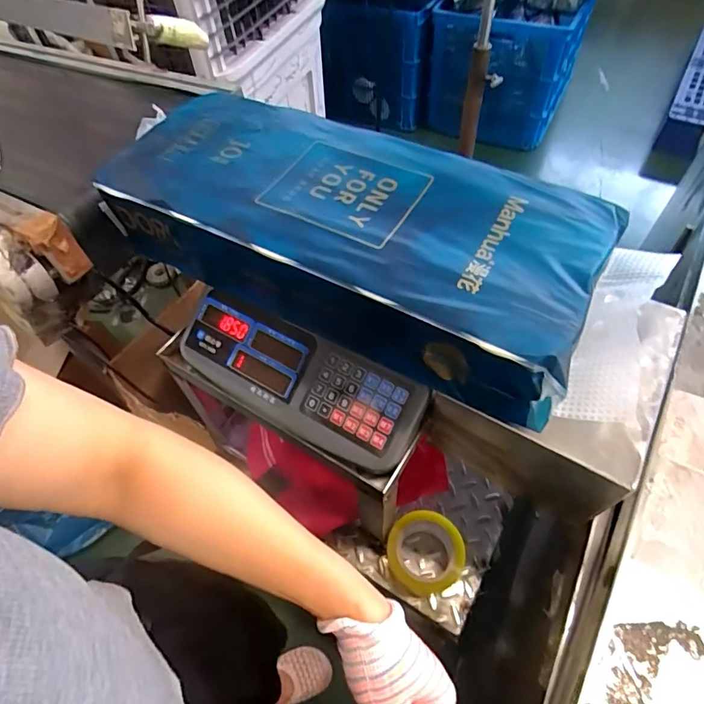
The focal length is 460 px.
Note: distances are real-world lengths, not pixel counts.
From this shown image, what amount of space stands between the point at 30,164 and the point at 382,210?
1.649 feet

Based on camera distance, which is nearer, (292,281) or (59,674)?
(59,674)

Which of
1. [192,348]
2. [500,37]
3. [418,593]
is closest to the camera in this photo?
[192,348]

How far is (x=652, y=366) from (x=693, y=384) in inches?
4.14

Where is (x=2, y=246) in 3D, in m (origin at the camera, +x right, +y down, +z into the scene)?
(-0.401, -0.121, 0.530)

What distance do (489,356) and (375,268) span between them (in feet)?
0.42

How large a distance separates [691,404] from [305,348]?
44.6 cm

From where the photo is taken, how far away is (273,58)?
51.62 inches

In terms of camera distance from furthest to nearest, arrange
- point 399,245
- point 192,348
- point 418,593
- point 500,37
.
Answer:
point 500,37
point 418,593
point 192,348
point 399,245

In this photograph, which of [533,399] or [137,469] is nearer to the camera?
[137,469]

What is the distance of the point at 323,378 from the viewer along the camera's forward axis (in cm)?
53.9

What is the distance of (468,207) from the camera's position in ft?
1.51

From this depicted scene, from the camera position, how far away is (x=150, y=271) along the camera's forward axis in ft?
5.39

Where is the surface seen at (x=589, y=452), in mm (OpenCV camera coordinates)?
(230, 97, 449)

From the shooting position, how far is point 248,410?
1.871 ft

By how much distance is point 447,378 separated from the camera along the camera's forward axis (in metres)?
0.44

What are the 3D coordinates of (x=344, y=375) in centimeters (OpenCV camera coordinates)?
(-0.9, 2.7, 53.2)

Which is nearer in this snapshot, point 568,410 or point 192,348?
point 568,410

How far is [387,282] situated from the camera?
1.361 feet

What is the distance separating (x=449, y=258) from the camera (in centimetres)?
42.4

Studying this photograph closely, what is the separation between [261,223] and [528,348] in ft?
0.92

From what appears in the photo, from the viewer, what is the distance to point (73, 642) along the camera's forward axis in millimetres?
186

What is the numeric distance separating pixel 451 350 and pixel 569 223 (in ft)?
0.56
